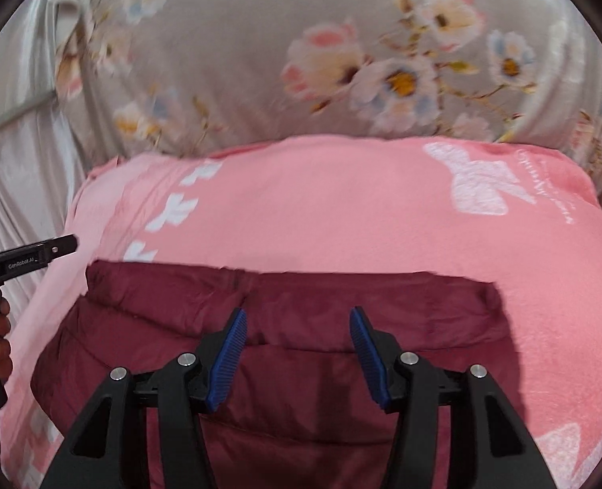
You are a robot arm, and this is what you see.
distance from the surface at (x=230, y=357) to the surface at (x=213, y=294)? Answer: 0.140 metres
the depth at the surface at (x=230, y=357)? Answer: 0.087 metres
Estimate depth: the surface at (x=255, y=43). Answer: 0.366 metres
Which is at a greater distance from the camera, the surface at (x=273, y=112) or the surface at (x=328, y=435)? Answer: The surface at (x=273, y=112)
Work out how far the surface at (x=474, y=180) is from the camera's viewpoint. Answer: 0.370 metres
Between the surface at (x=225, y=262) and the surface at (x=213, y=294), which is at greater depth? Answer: The surface at (x=225, y=262)
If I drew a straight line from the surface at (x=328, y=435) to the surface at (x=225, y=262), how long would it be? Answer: 0.262 metres
